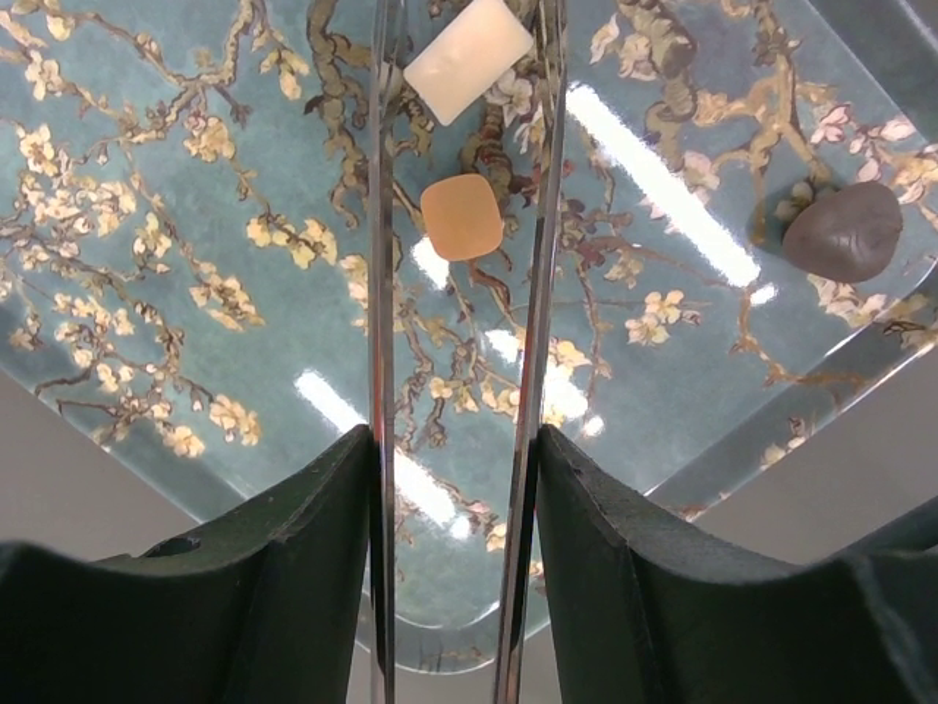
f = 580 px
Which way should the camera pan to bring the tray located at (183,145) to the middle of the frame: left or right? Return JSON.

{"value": "left"}

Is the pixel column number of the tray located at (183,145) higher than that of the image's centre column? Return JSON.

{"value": "no"}

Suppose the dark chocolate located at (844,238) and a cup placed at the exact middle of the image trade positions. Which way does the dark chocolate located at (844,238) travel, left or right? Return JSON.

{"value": "left"}

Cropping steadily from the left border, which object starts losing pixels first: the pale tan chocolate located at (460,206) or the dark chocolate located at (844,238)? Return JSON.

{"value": "the pale tan chocolate"}

